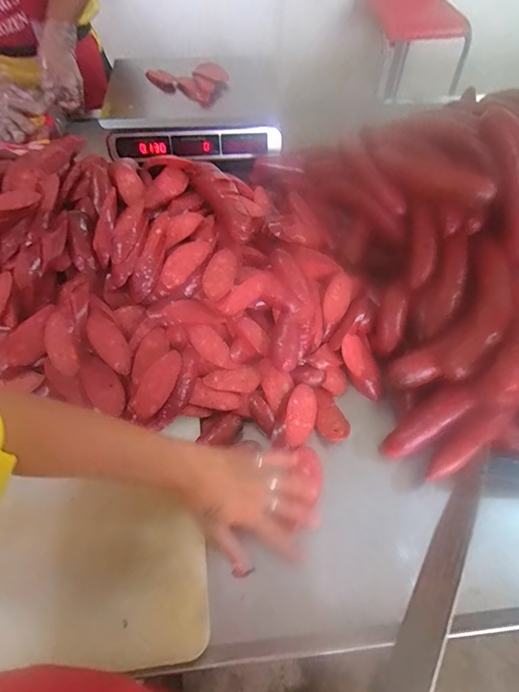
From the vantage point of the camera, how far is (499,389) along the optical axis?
1.390 feet

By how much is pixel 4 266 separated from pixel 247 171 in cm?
55.1

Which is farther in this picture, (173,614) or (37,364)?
(37,364)

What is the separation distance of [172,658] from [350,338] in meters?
0.403

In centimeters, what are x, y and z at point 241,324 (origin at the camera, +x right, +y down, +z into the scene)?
(-2.4, -2.9, 53.8)

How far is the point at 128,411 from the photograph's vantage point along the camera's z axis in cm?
48.6

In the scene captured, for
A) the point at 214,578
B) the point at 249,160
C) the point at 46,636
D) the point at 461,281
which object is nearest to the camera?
the point at 46,636

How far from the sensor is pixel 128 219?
50.8 centimetres

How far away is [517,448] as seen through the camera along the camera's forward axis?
18.74 inches

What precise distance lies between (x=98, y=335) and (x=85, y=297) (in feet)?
0.163

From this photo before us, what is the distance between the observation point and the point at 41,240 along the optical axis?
50.3 centimetres

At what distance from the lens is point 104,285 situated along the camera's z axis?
1.733ft

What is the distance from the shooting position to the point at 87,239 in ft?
1.713

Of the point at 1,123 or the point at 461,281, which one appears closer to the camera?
the point at 461,281

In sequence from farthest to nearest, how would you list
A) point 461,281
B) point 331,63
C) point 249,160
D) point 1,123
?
point 331,63 → point 1,123 → point 249,160 → point 461,281

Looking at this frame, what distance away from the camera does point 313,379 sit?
533mm

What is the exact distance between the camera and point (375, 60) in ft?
6.336

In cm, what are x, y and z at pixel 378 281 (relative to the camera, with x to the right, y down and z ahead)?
(19.8, -10.7, 66.6)

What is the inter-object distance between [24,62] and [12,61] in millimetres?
31

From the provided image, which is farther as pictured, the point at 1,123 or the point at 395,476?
the point at 1,123

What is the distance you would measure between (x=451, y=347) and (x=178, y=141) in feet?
2.191

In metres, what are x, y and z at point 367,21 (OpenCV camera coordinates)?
(0.499, -1.503, 1.848)

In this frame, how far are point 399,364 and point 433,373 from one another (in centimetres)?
4.2
